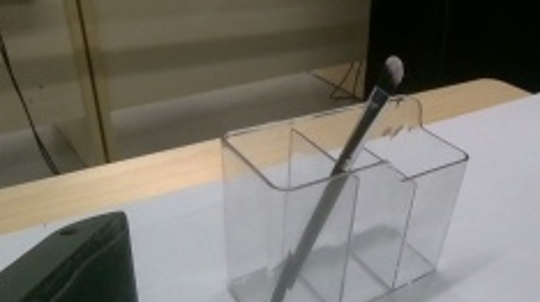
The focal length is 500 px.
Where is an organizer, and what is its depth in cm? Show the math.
Pixel: (375, 252)
Edges: (227, 244), (454, 195)
Span in pixels = √((454 − 227)² + (244 − 195)²) = 232 px
Real span ≈ 13.1 cm
Depth = focal length × real span ÷ span in pixels = 500 × 13.1 ÷ 232 = 28.2 cm
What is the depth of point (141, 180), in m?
0.43
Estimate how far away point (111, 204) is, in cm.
39.8
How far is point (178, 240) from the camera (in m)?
0.33
